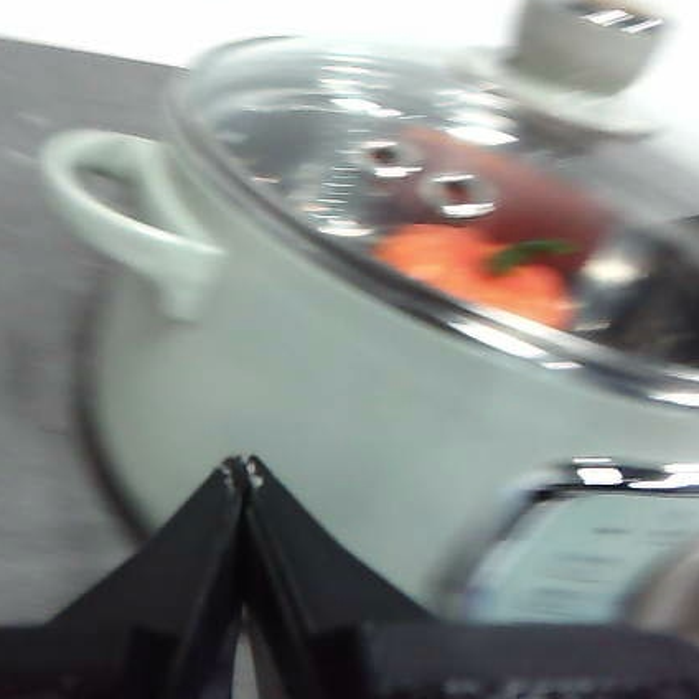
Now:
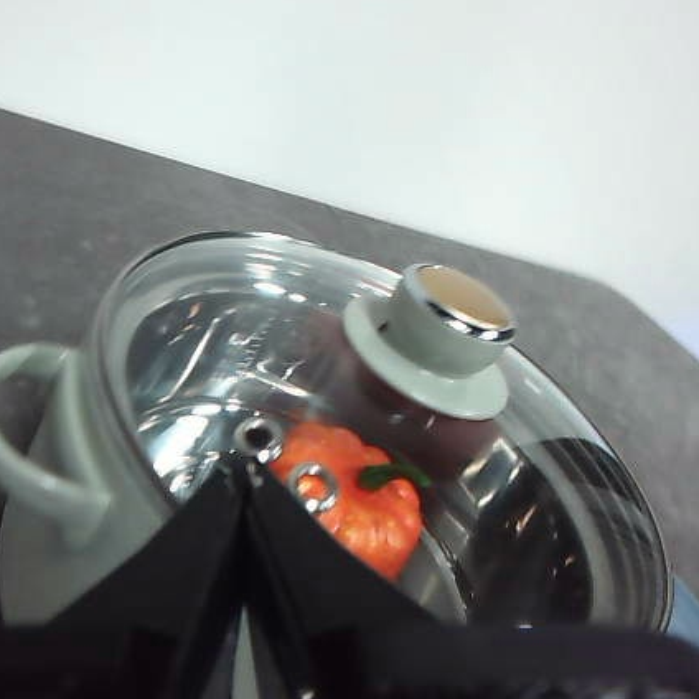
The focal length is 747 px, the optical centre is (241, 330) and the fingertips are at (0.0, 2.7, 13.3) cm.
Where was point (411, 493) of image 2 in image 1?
[549, 275]
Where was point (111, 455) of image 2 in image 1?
[214, 203]
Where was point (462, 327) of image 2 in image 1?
[609, 23]
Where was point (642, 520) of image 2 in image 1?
out of view
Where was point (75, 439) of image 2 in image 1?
[168, 205]
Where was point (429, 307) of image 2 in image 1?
[567, 9]
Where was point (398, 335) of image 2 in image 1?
[533, 59]
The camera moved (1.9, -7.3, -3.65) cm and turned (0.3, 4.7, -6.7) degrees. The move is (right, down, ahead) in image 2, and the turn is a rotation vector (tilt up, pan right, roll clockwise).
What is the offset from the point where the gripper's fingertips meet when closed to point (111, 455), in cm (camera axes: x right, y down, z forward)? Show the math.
Match in image 1: (214, 203)
Lens distortion: small
Corrected for the turn = (214, 203) rotated by (-0.3, -4.7, 6.7) degrees = (167, 200)
Disparity in y = 200 - 455 = -255 px
Pixels from centre = 200 - 330 = -130 px
Depth = (focal length * move down - pixels from centre * move ahead) / disparity = (747 * (-7.3) - (-130) * (-3.65)) / (-255) = (-5453.1 - 474.5) / (-255) = -5927.6 / (-255) = 23.2 cm
Right of the camera = (x - centre x) * depth / focal length = (111 - 241) * 23.2 / 747 = -4.0 cm
Down from the camera = (y - centre y) * depth / focal length = (455 - 330) * 23.2 / 747 = 3.9 cm
Offset = (right, down, depth) - fingertips = (-4.0, 3.9, 23.2) - (0.0, 2.7, 13.3) = (-4.0, 1.2, 9.9) cm
Would closing now pinch that exact spot? no
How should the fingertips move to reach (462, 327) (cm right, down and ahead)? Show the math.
Match in image 1: (609, 23)
Lens distortion: small
Corrected for the turn = (609, 23) rotated by (-0.3, -4.7, 6.7) degrees = (566, 79)
Disparity in y = 79 - 327 = -248 px
Pixels from centre = 79 - 330 = -251 px
Depth = (focal length * move down - pixels from centre * move ahead) / disparity = (747 * (-7.3) - (-251) * (-3.65)) / (-248) = (-5453.1 - 916.15) / (-248) = -6369.25 / (-248) = 25.7 cm
Right of the camera = (x - centre x) * depth / focal length = (462 - 241) * 25.7 / 747 = 7.6 cm
Down from the camera = (y - centre y) * depth / focal length = (327 - 330) * 25.7 / 747 = -0.1 cm
Offset = (right, down, depth) - fingertips = (7.6, -0.1, 25.7) - (0.0, 2.7, 13.3) = (7.6, -2.8, 12.4) cm
Would closing now pinch that exact spot? no
